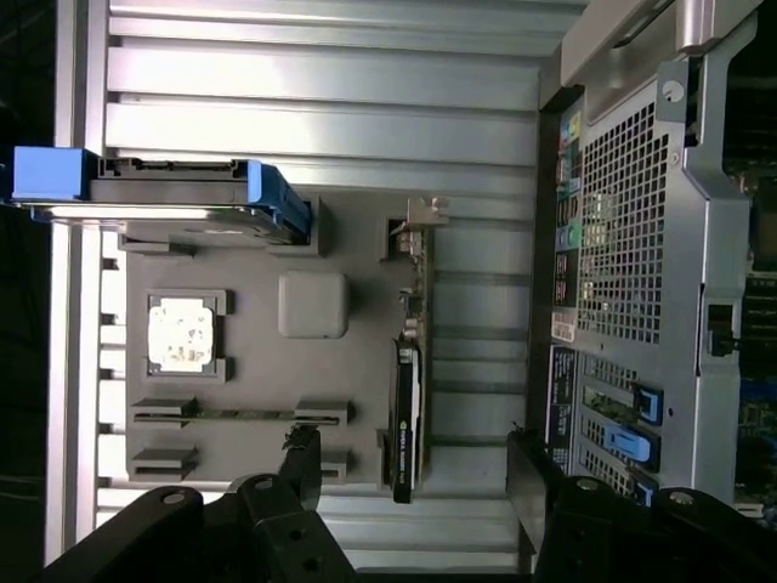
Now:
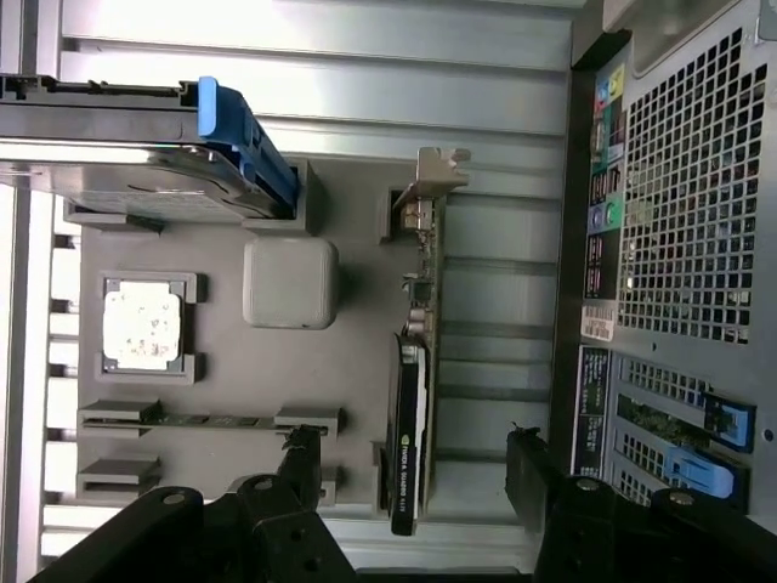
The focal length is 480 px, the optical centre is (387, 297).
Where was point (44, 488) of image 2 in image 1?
[97, 474]
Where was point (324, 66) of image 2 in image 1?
[328, 110]
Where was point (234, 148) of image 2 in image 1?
[272, 207]
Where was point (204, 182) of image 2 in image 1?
[244, 227]
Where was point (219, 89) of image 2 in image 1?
[262, 167]
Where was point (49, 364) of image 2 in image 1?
[99, 369]
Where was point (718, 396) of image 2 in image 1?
[641, 384]
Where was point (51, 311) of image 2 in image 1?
[101, 324]
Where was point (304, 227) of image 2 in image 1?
[317, 251]
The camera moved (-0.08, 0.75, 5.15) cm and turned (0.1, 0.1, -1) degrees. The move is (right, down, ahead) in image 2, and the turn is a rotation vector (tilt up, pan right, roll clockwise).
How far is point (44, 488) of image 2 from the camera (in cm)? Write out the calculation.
Same point in image 1: (97, 474)
Lens distortion: small
With the camera's turn undone = (97, 474) rotated by (-0.1, -0.1, 1) degrees = (93, 470)
Shift in x = 93 − 44 = 49 px
Pixels from centre = 93 − 387 = -294 px
Depth = (focal length × move right − pixels from centre × move ahead) / shift = (480 × (-0.08) − (-294) × 5.15) / 49 = (-38.4 − (-1514.1)) / 49 = 1475.7 / 49 = 30.1 cm
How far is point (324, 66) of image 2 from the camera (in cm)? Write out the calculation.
Same point in image 1: (328, 110)
Lens distortion: small
With the camera's turn undone = (328, 110) rotated by (-0.1, -0.1, 1) degrees = (330, 110)
Shift in y = 110 − 66 = 44 px
Pixels from centre = 110 − 297 = -187 px
Depth = (focal length × move down − pixels from centre × move ahead) / shift = (480 × 0.75 − (-187) × 5.15) / 44 = (360 − (-963.05)) / 44 = 1323.05 / 44 = 30.1 cm
